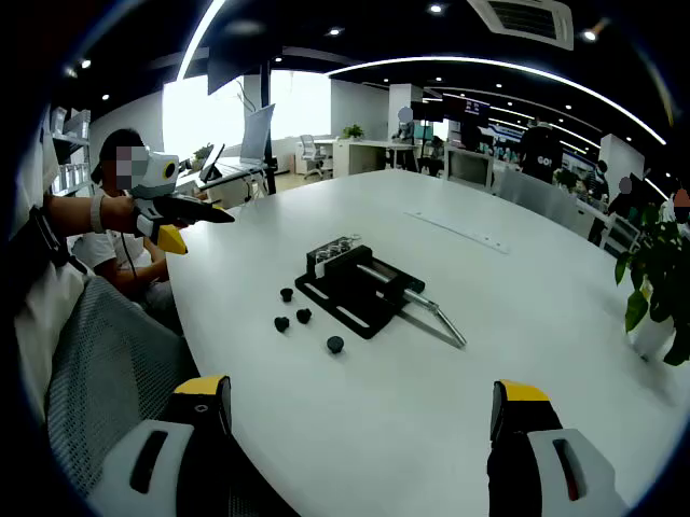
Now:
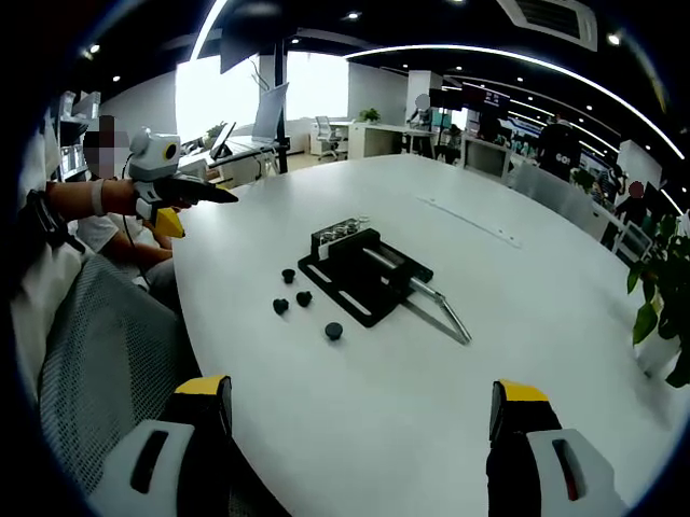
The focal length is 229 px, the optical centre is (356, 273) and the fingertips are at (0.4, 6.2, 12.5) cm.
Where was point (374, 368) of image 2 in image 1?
[376, 377]
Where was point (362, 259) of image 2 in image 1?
[357, 274]
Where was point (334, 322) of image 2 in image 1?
[335, 336]
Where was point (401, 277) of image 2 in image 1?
[395, 290]
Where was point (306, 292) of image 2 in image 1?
[305, 309]
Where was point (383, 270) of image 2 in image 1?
[377, 285]
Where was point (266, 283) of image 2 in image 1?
[266, 302]
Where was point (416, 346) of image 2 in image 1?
[414, 353]
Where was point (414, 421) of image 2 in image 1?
[418, 424]
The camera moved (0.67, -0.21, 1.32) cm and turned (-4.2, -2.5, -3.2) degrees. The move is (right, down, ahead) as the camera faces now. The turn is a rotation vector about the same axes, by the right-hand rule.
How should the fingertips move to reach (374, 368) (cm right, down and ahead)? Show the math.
Same point in image 1: (376, 377)
Lens distortion: small
Corrected for the turn = (376, 377) rotated by (4.2, 2.5, 3.2) degrees = (380, 359)
Parallax in y = 359 - 368 = -9 px, too small to triangulate
Depth by eye ≈ 21.4 cm
Right of the camera ≈ 1.8 cm
Down from the camera ≈ 9.6 cm
Offset = (right, down, depth) - fingertips = (1.8, 9.6, 21.4) - (0.4, 6.2, 12.5) = (1.4, 3.4, 8.9) cm
If I closed now, would that point be between the fingertips? no
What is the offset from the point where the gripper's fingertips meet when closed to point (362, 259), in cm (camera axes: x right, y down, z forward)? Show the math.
Same point in image 1: (357, 274)
Lens distortion: small
Corrected for the turn = (357, 274) rotated by (4.2, 2.5, 3.2) degrees = (367, 258)
Parallax in x = 367 - 362 = 5 px, too small to triangulate
Depth by eye ≈ 30.6 cm
Right of the camera = (x - centre x) * depth / focal length = (362 - 356) * 30.6 / 229 = 0.8 cm
Down from the camera = (y - centre y) * depth / focal length = (259 - 273) * 30.6 / 229 = -1.9 cm
Offset = (right, down, depth) - fingertips = (0.8, -1.9, 30.6) - (0.4, 6.2, 12.5) = (0.4, -8.1, 18.1) cm
If I closed now, would that point be between the fingertips? no
